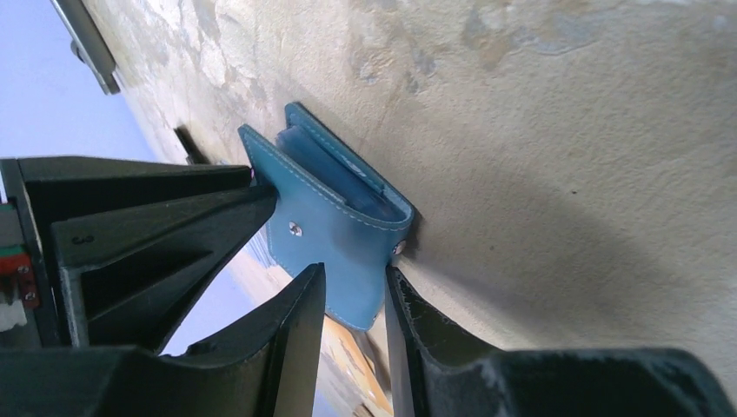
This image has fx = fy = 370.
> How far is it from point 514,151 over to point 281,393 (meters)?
~0.073 m.
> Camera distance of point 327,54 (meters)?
~0.124 m.
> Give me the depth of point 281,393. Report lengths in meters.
~0.072 m.
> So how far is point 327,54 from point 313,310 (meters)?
~0.083 m.
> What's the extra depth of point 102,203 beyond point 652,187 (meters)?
~0.068 m.
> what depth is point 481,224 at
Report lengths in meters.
~0.110 m.
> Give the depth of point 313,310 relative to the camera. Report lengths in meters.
~0.114 m.
